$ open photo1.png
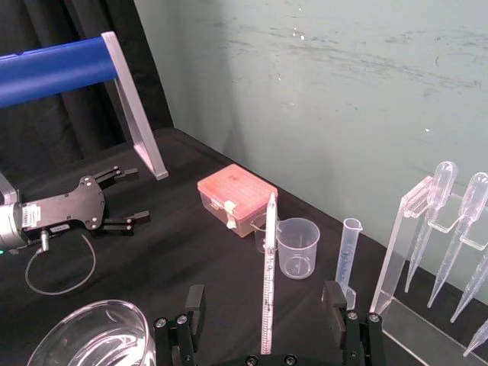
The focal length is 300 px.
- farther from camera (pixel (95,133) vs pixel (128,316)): Pixel (95,133)
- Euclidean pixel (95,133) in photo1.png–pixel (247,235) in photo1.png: 80.7 cm
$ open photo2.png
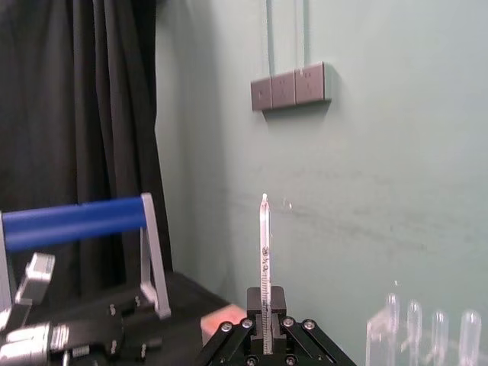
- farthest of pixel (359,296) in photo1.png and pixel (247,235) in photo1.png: Pixel (247,235) in photo1.png
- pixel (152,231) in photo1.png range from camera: 51.1 cm
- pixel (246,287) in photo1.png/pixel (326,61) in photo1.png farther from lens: Pixel (326,61) in photo1.png
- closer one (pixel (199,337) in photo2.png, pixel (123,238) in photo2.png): Pixel (199,337) in photo2.png
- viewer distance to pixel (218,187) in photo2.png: 117.9 cm
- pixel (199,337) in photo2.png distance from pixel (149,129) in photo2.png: 68.6 cm
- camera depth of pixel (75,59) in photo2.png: 104.1 cm
